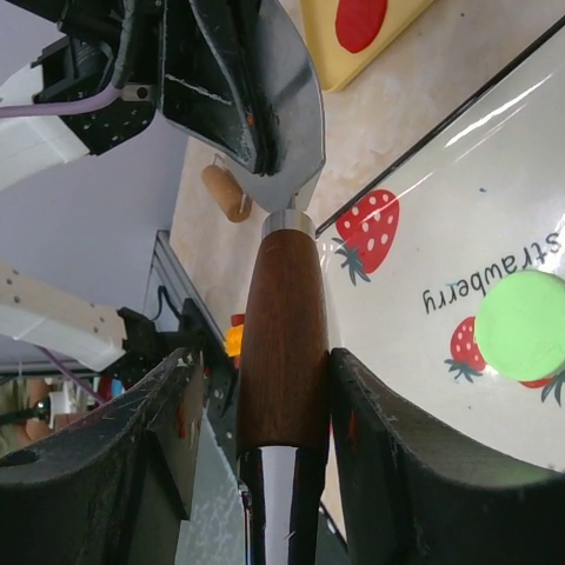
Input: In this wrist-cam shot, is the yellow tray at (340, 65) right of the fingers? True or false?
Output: True
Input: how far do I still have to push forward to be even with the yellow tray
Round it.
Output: 36 cm
